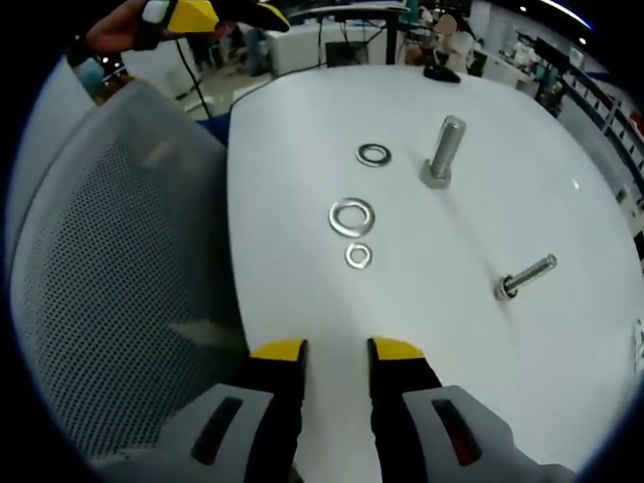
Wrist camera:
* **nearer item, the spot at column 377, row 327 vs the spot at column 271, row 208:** spot at column 377, row 327
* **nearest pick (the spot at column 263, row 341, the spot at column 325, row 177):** spot at column 263, row 341
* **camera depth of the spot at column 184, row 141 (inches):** 7
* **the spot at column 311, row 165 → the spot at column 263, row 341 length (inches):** 6
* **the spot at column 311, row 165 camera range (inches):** 8
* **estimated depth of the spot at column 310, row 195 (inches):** 7
